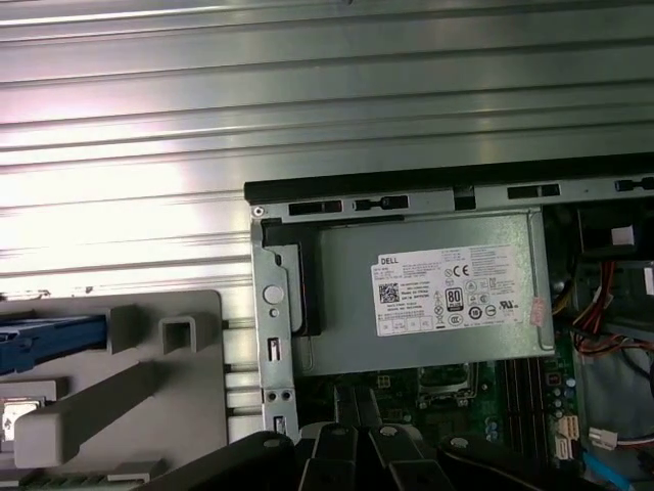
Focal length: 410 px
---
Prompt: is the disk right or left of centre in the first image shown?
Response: Left.

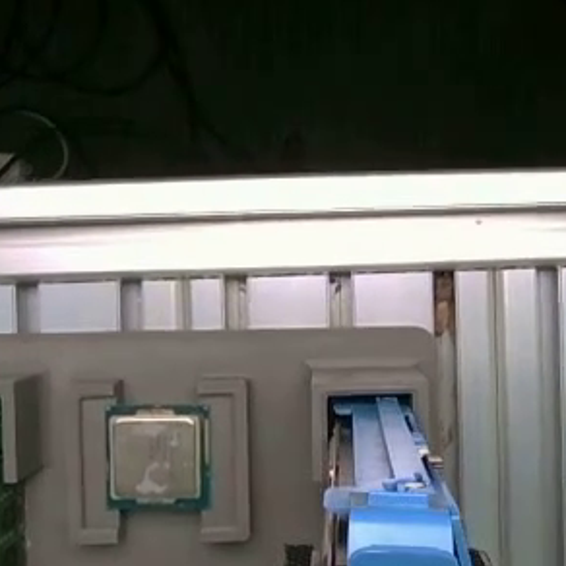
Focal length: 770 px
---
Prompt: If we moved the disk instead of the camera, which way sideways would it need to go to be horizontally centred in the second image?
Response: Left.

